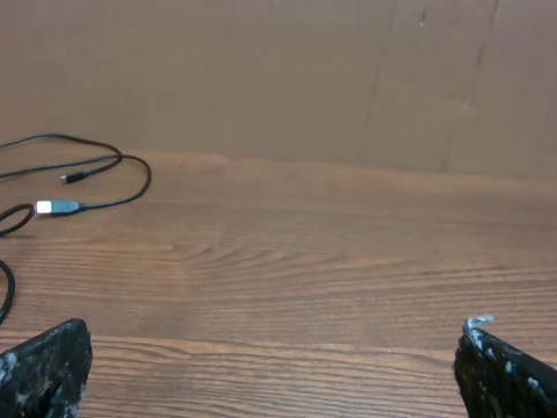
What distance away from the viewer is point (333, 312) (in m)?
0.334

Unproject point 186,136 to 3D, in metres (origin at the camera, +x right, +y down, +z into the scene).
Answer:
(-0.148, -0.117, 0.606)

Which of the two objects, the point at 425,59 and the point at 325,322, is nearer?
the point at 325,322

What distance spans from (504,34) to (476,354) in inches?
23.72

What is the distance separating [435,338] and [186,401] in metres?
0.207

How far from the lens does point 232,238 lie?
0.416 meters

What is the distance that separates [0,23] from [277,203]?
0.462 meters

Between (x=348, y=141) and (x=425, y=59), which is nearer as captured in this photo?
(x=425, y=59)

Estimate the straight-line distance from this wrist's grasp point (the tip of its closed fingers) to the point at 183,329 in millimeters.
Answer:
231

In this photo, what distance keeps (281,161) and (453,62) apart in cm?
29.6

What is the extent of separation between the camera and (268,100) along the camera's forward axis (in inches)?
22.80

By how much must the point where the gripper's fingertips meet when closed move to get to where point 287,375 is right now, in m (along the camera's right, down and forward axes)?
(0.007, 0.088, 0.181)

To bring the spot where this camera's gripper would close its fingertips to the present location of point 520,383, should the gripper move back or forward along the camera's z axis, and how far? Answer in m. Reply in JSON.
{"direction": "back", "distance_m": 0.023}

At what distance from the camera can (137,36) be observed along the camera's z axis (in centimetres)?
53.1

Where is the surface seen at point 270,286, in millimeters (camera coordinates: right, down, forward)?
(-7, 73, 357)

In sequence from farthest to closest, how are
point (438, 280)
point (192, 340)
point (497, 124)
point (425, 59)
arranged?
point (497, 124)
point (425, 59)
point (438, 280)
point (192, 340)

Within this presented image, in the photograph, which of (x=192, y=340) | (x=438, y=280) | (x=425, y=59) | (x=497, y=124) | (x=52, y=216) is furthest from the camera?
(x=497, y=124)

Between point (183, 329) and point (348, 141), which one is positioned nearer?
point (183, 329)

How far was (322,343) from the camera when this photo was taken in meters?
0.304

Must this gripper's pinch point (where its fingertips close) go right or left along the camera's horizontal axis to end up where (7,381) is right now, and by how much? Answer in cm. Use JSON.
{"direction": "left", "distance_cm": 4.7}

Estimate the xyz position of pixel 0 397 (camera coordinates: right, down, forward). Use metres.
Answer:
(-0.049, 0.033, 0.065)

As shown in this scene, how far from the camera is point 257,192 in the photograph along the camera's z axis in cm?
51.4

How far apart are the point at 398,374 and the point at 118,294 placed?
242 mm

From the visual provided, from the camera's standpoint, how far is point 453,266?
16.00 inches

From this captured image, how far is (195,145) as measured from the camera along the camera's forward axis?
0.614m

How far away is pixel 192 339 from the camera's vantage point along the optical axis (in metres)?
0.296

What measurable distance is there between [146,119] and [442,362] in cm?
51.9
